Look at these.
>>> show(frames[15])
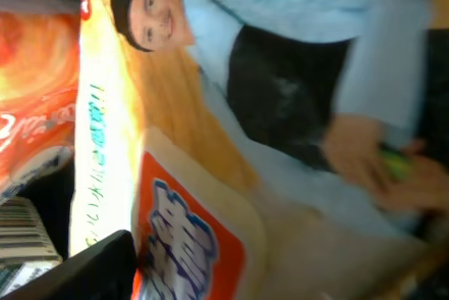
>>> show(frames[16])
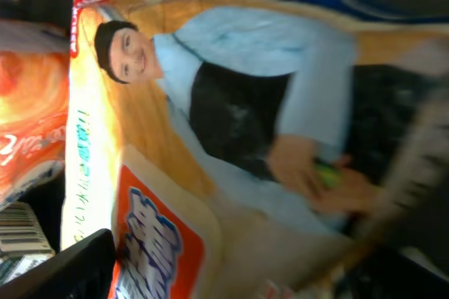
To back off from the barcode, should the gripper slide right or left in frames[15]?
Right.

